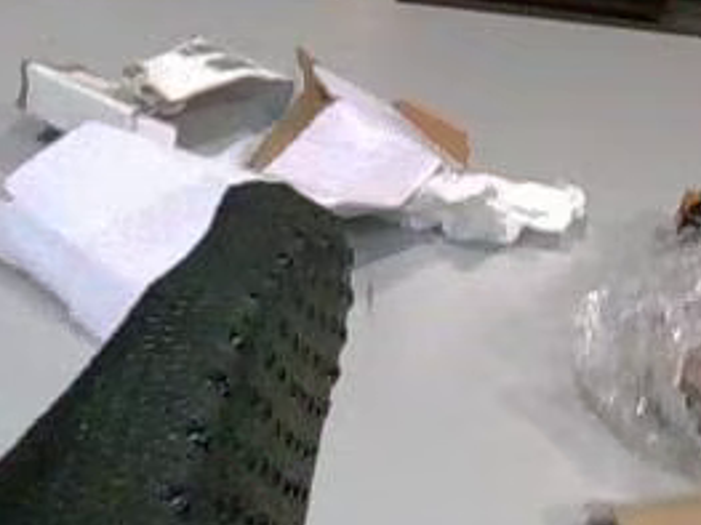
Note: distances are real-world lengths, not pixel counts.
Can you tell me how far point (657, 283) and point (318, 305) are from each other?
283 millimetres

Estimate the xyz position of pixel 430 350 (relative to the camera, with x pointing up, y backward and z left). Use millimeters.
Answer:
(-30, -386, -28)

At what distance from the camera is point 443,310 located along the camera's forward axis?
410mm

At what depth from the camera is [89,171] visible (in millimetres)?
409

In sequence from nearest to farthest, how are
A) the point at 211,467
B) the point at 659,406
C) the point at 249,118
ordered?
the point at 211,467 < the point at 659,406 < the point at 249,118

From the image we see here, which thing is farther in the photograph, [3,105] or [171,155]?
[3,105]

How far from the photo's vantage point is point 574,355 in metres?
0.375

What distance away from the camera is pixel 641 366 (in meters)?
0.345

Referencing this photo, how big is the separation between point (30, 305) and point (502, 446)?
16.4 centimetres

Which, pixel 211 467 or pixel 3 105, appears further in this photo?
pixel 3 105

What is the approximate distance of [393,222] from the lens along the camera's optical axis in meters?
0.467

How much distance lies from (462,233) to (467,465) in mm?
141

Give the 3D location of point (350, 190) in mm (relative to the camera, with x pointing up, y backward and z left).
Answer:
(30, -449, 0)

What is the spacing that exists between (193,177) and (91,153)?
0.134 ft

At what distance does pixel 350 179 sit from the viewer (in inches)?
17.96

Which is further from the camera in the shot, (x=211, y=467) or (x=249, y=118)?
(x=249, y=118)

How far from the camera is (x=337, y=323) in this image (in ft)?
0.345

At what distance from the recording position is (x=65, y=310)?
0.387 meters

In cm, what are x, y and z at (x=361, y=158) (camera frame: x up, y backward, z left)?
(4.4, -46.7, -0.4)

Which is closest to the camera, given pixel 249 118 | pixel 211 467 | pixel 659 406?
pixel 211 467

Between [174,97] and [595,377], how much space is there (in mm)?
218

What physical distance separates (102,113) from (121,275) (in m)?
0.111

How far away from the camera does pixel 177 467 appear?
0.067 meters
